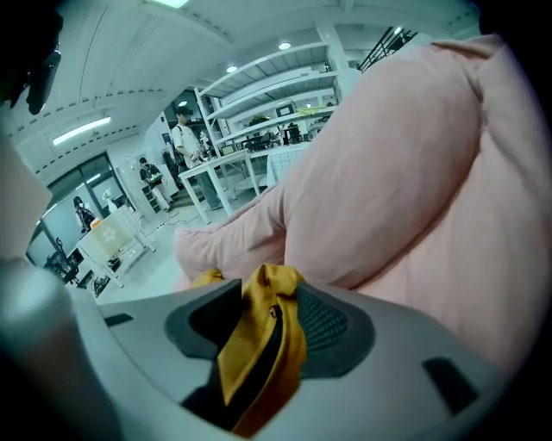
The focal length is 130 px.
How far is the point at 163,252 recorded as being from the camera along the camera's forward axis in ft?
4.690

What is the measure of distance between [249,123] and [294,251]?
2338mm

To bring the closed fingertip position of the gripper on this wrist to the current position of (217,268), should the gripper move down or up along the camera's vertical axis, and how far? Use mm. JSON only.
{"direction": "down", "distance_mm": 54}

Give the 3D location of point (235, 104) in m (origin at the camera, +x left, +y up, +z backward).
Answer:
(0.461, 1.581, -1.410)

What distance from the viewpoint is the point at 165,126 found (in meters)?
3.306

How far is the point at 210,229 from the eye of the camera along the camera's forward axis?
32.6cm

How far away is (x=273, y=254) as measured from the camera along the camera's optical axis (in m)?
0.208

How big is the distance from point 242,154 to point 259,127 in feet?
1.432

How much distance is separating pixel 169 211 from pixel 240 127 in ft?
8.859

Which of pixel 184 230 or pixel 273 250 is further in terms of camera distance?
pixel 184 230

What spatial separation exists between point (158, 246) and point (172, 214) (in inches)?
49.70

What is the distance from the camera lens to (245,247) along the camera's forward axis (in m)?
0.227

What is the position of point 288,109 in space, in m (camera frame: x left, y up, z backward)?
(-0.250, 1.470, -1.425)

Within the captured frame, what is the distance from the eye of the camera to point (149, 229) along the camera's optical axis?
2292mm

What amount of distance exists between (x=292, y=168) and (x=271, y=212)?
6.8cm

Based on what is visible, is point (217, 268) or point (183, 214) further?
point (183, 214)

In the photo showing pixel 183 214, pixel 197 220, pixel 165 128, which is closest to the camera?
pixel 197 220

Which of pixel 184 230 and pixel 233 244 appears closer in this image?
pixel 233 244

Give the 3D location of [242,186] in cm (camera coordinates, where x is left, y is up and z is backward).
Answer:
(47.5, 59.4, -223.8)

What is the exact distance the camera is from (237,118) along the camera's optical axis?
6.583 feet

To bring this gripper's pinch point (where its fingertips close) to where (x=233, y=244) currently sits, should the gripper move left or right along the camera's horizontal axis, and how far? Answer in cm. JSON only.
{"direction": "left", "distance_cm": 6.3}

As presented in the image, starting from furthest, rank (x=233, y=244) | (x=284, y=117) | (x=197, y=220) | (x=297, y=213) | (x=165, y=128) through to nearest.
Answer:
(x=165, y=128) > (x=197, y=220) > (x=284, y=117) > (x=233, y=244) > (x=297, y=213)

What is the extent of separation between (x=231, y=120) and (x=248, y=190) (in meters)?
1.400

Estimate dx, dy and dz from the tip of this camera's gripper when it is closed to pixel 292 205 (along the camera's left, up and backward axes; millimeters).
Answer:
(-34, 70, -46)

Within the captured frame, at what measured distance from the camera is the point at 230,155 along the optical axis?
139.1 cm

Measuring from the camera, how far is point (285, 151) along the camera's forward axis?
965 mm

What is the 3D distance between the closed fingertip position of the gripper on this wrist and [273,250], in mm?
100
